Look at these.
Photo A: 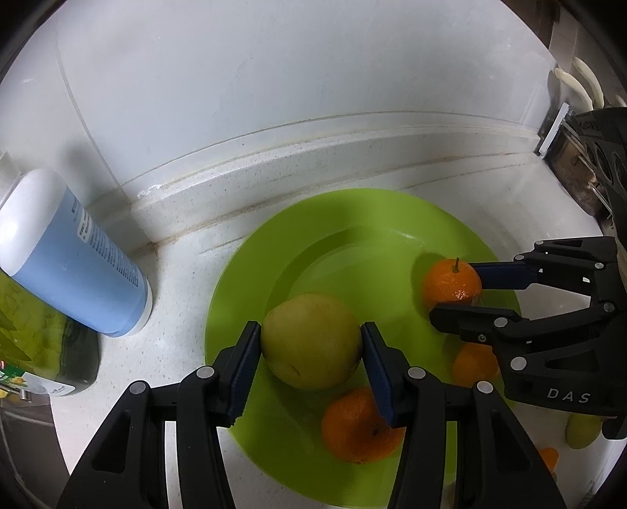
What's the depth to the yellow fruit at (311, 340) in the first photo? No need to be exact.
roughly 10 centimetres
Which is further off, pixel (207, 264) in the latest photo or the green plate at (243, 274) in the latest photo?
pixel (207, 264) in the latest photo
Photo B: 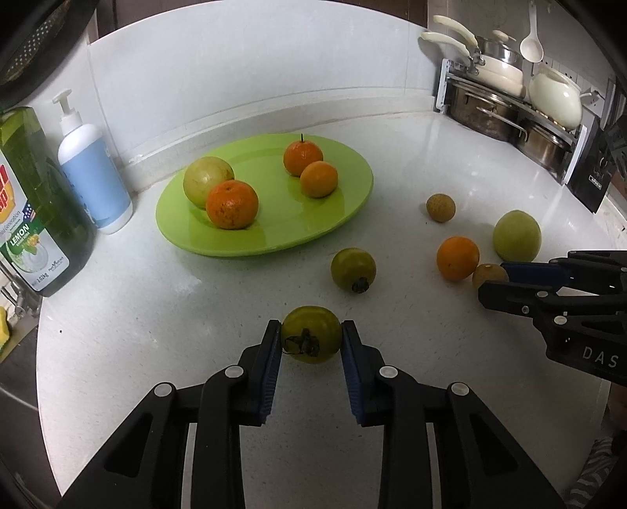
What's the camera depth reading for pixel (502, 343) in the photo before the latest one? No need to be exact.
roughly 8 centimetres
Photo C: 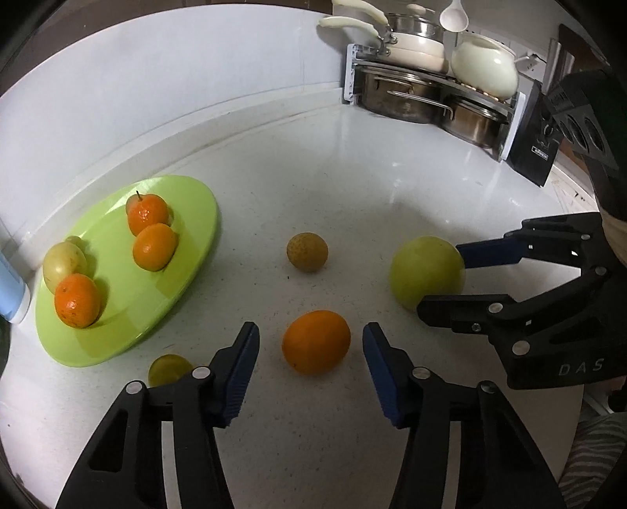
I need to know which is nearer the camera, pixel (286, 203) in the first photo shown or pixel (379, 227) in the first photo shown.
pixel (379, 227) in the first photo shown
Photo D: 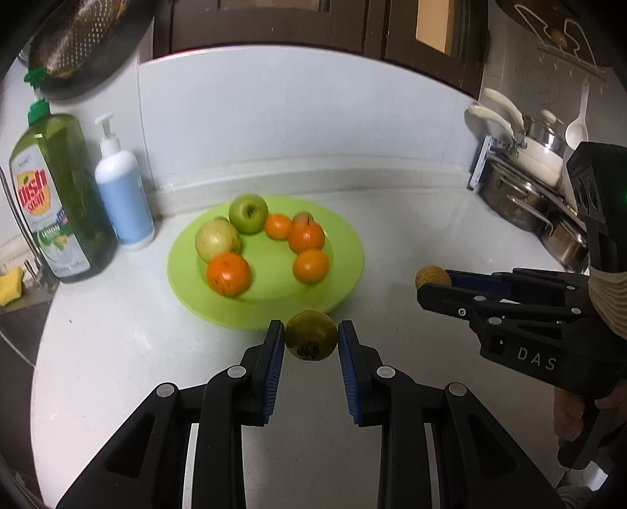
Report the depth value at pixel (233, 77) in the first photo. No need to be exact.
roughly 11 centimetres
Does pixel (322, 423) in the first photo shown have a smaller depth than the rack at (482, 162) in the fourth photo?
yes
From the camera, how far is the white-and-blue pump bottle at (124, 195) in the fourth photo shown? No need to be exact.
roughly 21 centimetres
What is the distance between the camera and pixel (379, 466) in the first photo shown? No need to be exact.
roughly 9 centimetres
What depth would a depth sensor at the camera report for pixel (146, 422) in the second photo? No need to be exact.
roughly 5 centimetres
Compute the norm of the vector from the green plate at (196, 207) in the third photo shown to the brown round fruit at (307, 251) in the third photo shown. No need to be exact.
roughly 11 centimetres
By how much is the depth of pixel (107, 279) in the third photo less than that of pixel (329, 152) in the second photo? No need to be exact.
10 centimetres
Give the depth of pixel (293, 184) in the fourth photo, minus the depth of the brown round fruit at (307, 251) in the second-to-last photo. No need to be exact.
23 centimetres
